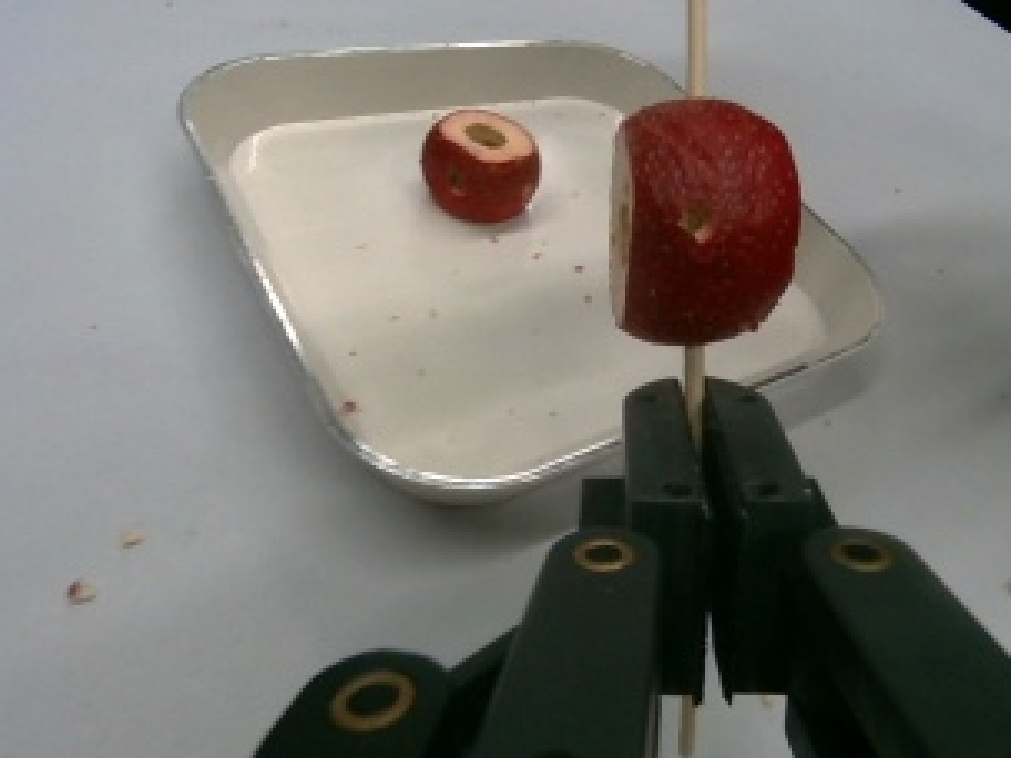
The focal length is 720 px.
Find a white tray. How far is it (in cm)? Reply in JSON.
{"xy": [470, 360], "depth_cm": 16.7}
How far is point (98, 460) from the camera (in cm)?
13.3
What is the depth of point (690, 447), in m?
0.087
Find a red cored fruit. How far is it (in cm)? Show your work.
Position in the image: (480, 161)
Endpoints: (424, 166), (540, 166)
Span in pixels = 540 - 424 = 116 px
Physical span ~ 3.0 cm
Distance from the camera = focal length * physical span / span in pixels = 720 * 3.0 / 116 = 18.6 cm
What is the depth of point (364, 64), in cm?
21.0
